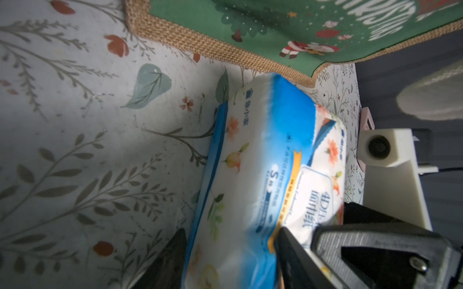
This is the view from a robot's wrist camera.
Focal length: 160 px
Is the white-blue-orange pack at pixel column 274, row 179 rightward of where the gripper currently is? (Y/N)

Y

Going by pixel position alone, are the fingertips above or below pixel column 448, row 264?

above

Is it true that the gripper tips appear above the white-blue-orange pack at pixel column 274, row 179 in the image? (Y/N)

N

